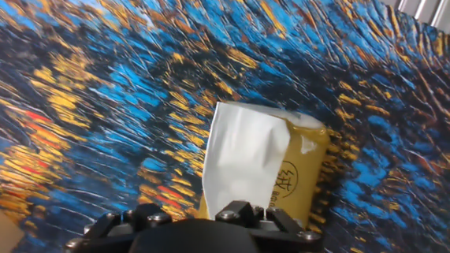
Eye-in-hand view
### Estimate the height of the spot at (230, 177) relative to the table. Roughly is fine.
7 cm

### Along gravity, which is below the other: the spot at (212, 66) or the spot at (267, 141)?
The spot at (212, 66)

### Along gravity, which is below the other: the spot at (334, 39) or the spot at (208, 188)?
The spot at (334, 39)

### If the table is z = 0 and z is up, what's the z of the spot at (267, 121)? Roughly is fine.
7 cm

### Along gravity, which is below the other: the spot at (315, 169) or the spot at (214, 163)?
The spot at (315, 169)

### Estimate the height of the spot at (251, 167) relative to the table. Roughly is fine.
7 cm

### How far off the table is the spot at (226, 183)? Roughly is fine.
7 cm

